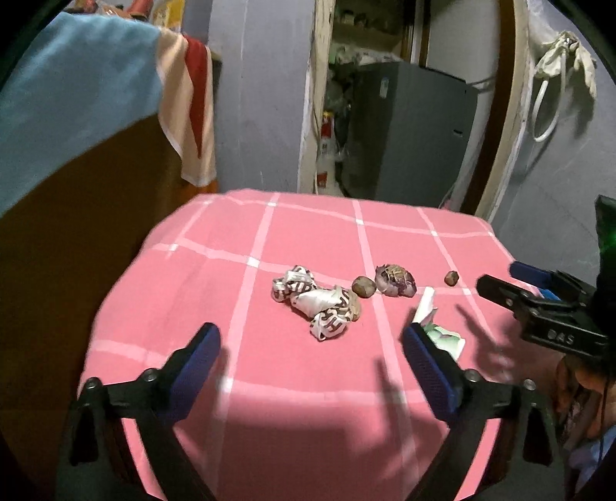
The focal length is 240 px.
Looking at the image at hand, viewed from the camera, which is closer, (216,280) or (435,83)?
(216,280)

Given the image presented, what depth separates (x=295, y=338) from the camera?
0.150 m

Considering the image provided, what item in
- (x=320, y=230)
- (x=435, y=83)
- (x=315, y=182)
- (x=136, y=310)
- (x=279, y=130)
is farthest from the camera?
(x=435, y=83)

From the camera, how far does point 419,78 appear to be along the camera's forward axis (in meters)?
0.686

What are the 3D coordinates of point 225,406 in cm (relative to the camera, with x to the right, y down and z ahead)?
(-4.6, 8.0, 10.6)

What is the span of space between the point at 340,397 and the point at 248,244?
0.482 ft

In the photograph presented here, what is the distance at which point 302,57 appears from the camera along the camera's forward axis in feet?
1.303

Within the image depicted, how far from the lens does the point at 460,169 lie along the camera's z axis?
3.215ft

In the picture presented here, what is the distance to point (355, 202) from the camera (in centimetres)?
31.5

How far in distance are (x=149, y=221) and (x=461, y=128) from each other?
4.158 ft

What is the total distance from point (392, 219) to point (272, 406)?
262 millimetres

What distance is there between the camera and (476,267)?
235mm

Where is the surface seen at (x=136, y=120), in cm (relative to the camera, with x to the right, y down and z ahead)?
(-17.8, -14.3, 16.2)

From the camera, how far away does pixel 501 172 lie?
61.8 centimetres

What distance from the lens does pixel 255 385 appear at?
0.394 ft

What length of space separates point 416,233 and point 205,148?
38.5cm

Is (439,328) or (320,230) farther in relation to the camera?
(320,230)
